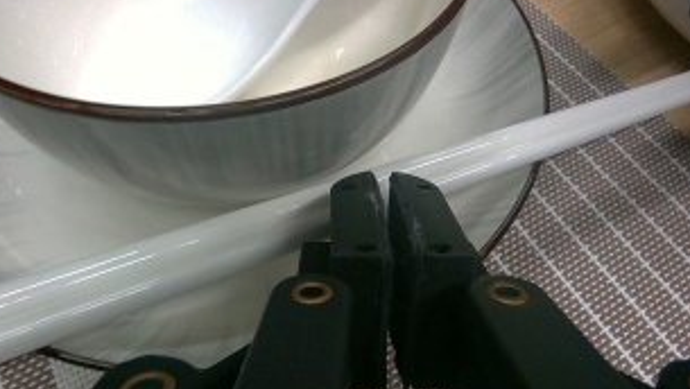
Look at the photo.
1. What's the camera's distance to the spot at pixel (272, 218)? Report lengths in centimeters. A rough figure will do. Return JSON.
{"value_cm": 9}
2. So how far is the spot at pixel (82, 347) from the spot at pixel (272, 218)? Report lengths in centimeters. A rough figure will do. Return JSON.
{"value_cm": 5}
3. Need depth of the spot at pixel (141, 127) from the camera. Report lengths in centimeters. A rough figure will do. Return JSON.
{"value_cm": 7}
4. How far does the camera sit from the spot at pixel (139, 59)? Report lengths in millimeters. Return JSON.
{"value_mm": 130}
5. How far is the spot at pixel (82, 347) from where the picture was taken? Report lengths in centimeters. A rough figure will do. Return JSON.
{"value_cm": 10}
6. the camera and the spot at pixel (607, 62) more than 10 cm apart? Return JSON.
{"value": true}
